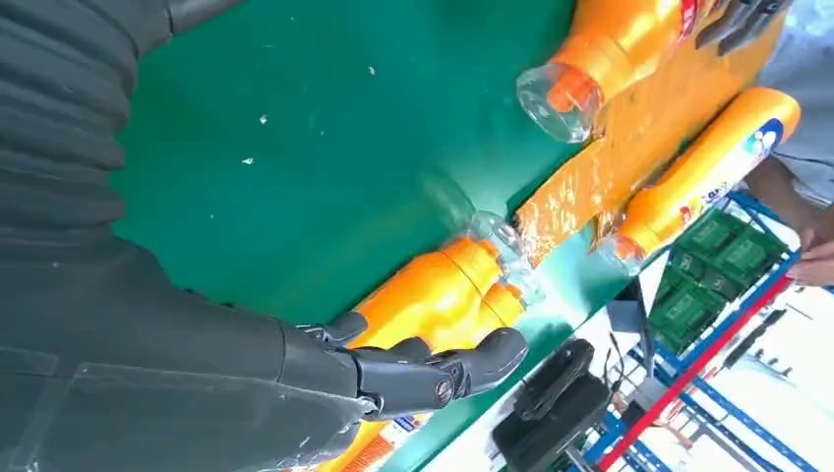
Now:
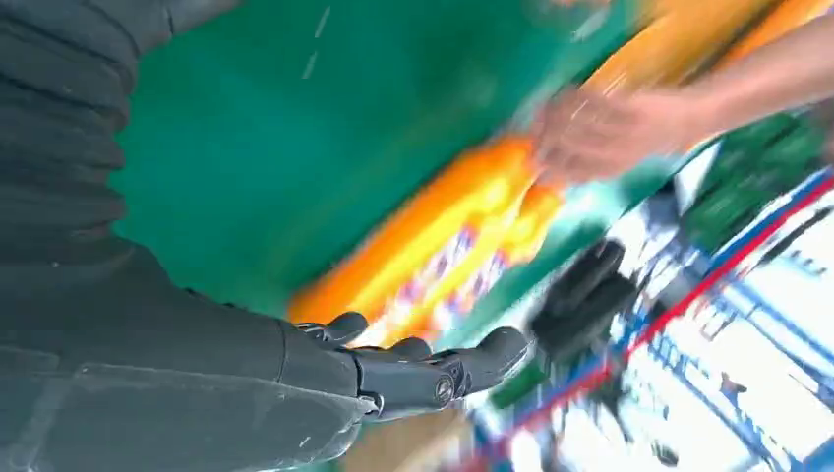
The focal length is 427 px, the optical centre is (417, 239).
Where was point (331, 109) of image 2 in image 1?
[277, 202]
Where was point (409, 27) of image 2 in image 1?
[363, 125]
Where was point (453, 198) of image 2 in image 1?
[409, 298]
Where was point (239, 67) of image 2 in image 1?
[173, 154]
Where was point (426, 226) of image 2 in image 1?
[378, 329]
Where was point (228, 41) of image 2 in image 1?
[162, 128]
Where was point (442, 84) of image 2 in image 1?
[397, 181]
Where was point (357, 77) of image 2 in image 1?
[306, 171]
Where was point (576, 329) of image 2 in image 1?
[549, 440]
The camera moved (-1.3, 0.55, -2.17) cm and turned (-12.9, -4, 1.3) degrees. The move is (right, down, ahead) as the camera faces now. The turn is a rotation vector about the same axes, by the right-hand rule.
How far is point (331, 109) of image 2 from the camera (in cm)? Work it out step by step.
In image 1: (277, 202)
Lens distortion: small
With the camera's turn undone = (277, 202) rotated by (12.9, 4, -1.3) degrees = (302, 106)
Shift in x = 302 - 331 = -29 px
Pixels from centre = 302 - 417 = -115 px
Depth = (focal length × move right - pixels from centre × move ahead) / shift = (427 × (-1.3) - (-115) × (-2.17)) / (-29) = (-555.1 - 249.55) / (-29) = -804.65 / (-29) = 27.7 cm
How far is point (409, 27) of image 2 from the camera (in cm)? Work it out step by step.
In image 1: (363, 125)
Lens distortion: small
With the camera's turn undone = (363, 125) rotated by (12.9, 4, -1.3) degrees = (386, 16)
Shift in x = 386 - 409 = -23 px
Pixels from centre = 386 - 417 = -31 px
Depth = (focal length × move right - pixels from centre × move ahead) / shift = (427 × (-1.3) - (-31) × (-2.17)) / (-23) = (-555.1 - 67.27) / (-23) = -622.37 / (-23) = 27.1 cm
